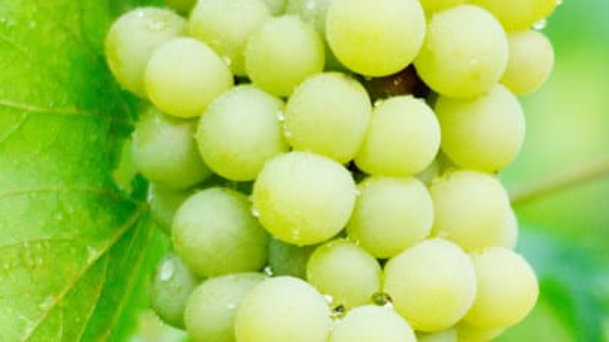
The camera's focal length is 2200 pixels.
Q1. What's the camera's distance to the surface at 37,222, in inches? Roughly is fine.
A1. about 16in

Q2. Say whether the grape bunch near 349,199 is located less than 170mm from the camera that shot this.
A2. nope

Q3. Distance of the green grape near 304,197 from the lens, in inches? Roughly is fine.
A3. about 15in

